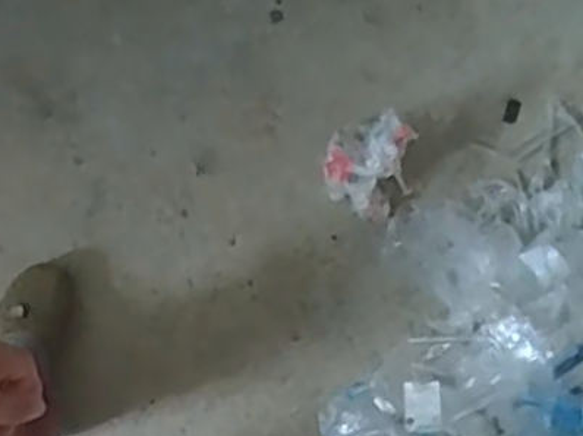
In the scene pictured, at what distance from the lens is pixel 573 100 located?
129.8 cm

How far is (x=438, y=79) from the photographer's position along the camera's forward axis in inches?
52.28

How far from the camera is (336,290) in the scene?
1.247 metres

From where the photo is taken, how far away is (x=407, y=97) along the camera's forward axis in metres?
1.328

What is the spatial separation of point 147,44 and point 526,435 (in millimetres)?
781

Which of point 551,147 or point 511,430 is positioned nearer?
point 511,430

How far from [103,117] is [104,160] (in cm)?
9.2

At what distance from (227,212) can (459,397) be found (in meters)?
0.405

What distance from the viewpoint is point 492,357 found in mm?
1117

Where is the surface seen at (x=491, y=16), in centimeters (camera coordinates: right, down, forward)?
(28.5, -28.7, 134.0)

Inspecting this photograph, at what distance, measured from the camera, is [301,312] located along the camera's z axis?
1234 millimetres

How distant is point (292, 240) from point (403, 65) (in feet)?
1.010

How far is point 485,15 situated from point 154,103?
48.7cm

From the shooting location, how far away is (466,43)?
1.340 meters

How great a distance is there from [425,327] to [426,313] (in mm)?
18

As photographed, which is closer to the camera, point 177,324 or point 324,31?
point 177,324

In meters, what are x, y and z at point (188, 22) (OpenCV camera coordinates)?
(-0.149, -0.282, 1.383)

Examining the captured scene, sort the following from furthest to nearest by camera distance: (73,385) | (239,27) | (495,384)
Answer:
(239,27)
(73,385)
(495,384)

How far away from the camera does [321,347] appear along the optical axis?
47.98 inches

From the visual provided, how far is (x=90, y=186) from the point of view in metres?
1.272

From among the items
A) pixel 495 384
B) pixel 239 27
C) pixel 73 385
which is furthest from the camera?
pixel 239 27

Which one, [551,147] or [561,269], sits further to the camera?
[551,147]

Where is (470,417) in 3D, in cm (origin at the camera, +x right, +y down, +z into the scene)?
(21.0, 23.4, 108.7)
